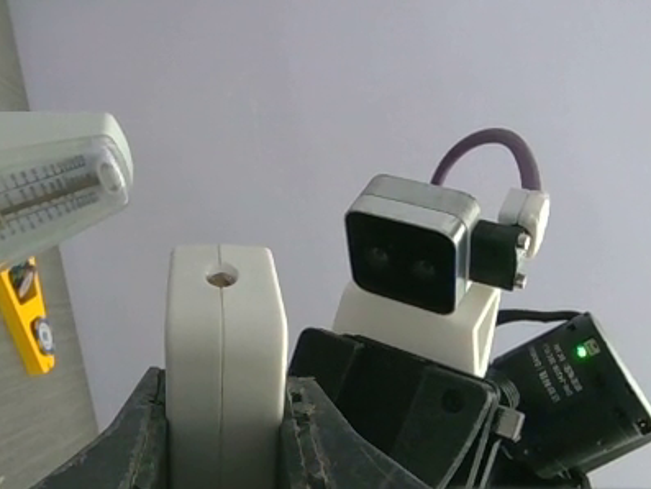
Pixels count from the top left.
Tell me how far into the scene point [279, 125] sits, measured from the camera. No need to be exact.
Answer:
Its depth is about 0.88 m.
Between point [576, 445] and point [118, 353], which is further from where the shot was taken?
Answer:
My answer is point [118, 353].
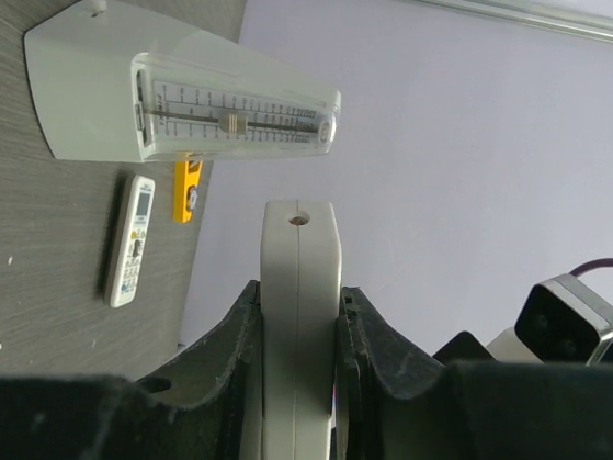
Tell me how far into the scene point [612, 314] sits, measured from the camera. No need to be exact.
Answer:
Its depth is about 0.22 m.
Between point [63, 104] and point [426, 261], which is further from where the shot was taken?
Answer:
My answer is point [426, 261].
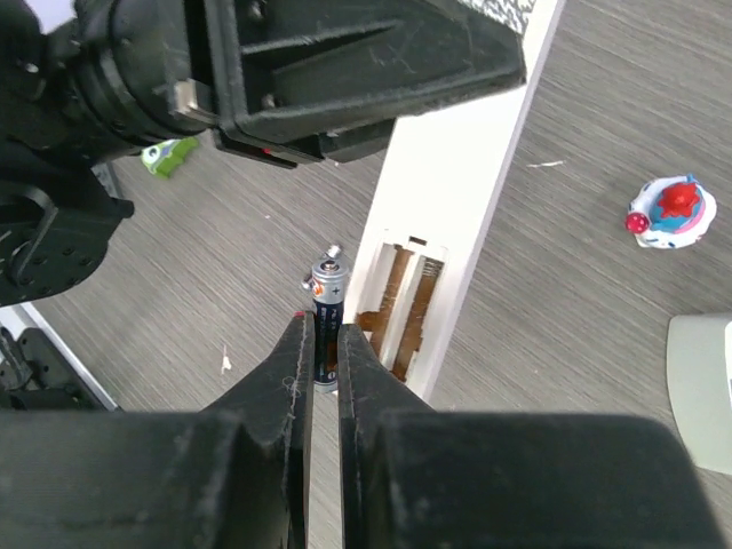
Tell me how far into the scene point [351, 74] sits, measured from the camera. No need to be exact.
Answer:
Its depth is about 0.15 m.
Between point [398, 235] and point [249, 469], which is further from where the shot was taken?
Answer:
My answer is point [398, 235].
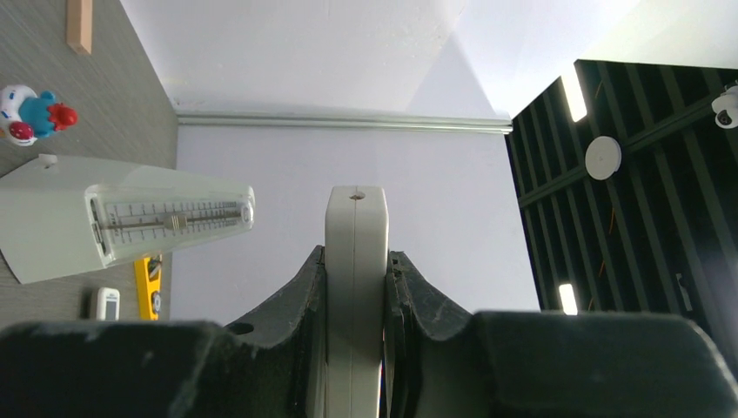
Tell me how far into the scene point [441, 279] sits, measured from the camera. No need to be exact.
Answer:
Its depth is about 0.98 m.
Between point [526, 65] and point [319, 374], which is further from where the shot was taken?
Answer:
My answer is point [526, 65].
